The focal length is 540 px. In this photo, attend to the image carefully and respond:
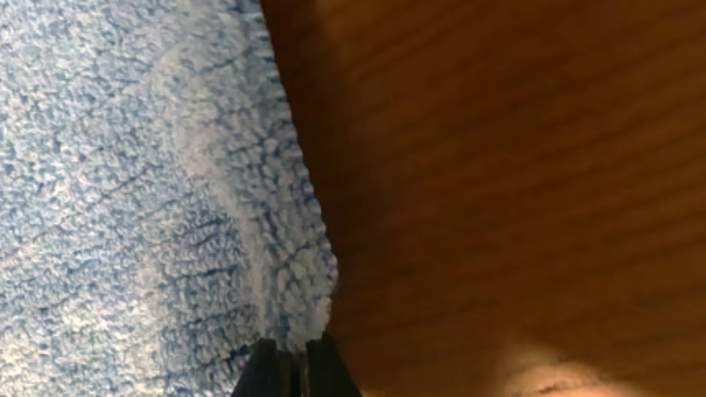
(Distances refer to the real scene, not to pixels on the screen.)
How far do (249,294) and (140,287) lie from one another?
24 mm

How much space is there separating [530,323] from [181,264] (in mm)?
60

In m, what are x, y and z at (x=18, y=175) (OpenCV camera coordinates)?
(-0.070, -0.005, 0.104)

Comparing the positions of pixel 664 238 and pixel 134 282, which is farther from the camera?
pixel 134 282

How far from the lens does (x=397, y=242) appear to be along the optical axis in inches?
3.47

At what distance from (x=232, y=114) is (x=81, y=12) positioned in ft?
0.118

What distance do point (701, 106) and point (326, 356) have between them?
2.45 inches

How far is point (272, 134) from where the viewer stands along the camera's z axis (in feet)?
0.281

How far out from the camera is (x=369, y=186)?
8.6 cm

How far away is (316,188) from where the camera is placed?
8.8cm

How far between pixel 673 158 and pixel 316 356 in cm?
5.8

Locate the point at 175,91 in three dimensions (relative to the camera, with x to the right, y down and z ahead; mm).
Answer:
(-31, -19, 90)

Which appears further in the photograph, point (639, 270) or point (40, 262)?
point (40, 262)

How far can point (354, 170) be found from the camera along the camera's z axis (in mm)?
86

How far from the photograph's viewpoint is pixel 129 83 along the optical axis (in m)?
0.093

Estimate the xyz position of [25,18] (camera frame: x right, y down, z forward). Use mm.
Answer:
(-63, -35, 95)

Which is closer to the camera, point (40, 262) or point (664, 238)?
point (664, 238)

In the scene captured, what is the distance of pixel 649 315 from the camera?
81mm

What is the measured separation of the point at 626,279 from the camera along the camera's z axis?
3.17 inches

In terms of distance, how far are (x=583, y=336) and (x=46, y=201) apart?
0.101 meters

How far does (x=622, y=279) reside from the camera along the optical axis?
0.081m
